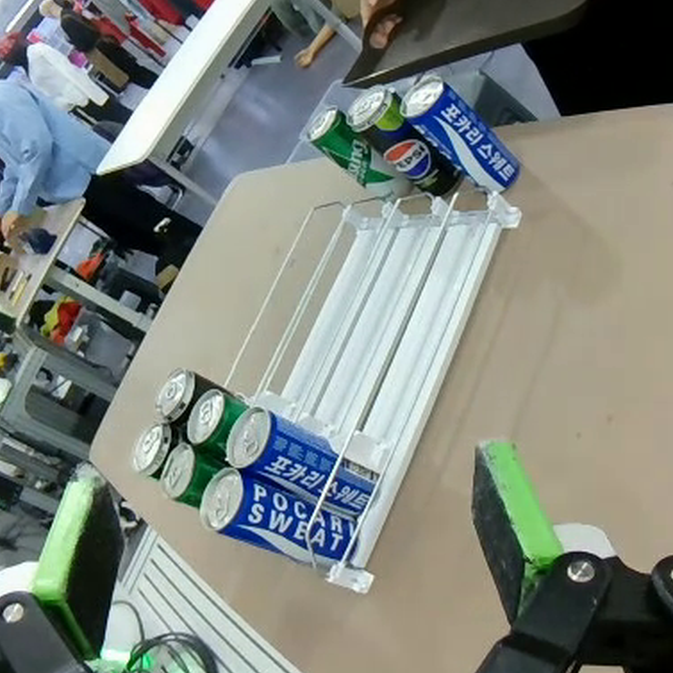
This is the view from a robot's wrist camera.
How long is the can located at (436,108) in actual size?
=> It's 13.6 cm long.
For this image, determine the depth of the can located at (436,108).
=> That's 57.9 cm.
